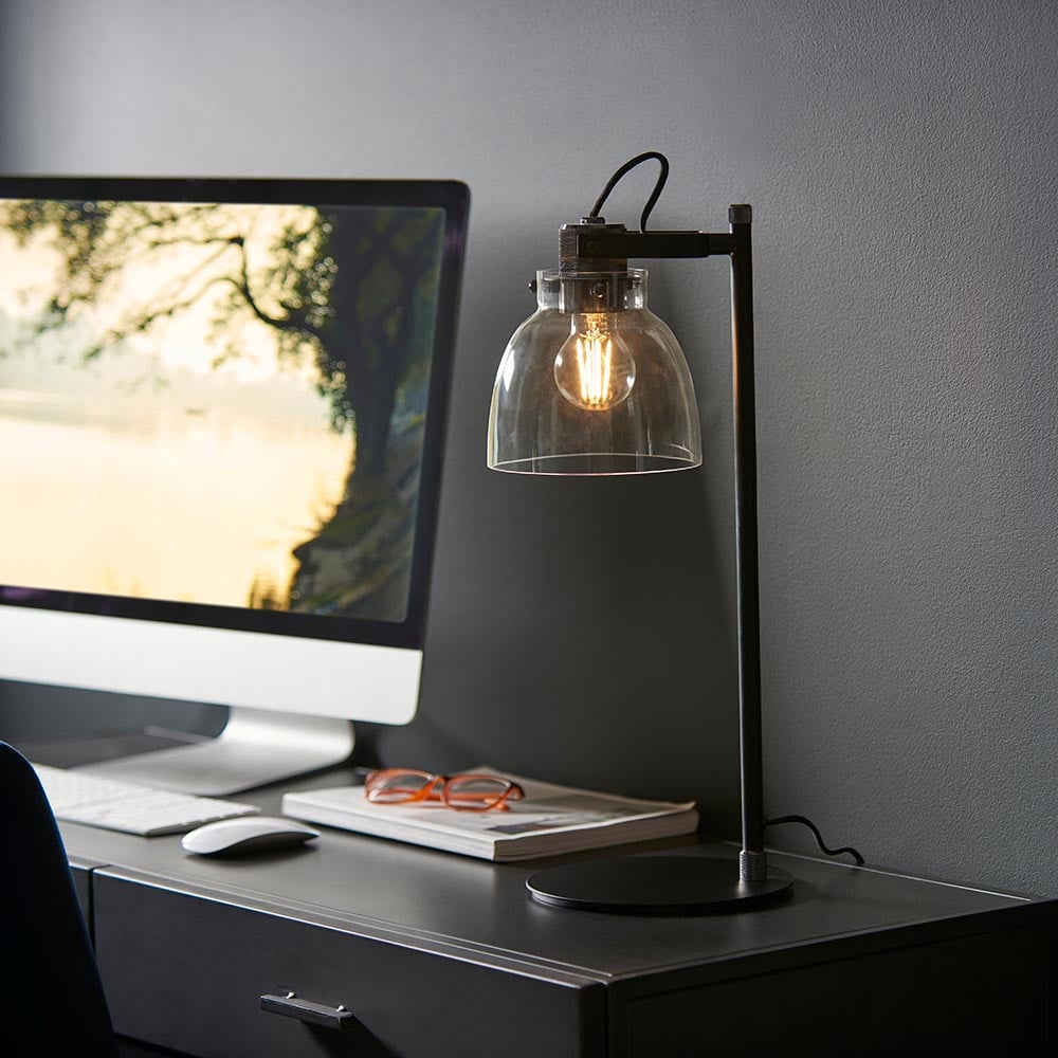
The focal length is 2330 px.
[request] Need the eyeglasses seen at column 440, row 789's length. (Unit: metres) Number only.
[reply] 0.13
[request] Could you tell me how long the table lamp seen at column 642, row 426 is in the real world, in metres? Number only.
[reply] 0.52
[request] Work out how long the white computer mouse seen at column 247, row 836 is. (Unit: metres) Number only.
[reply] 0.10
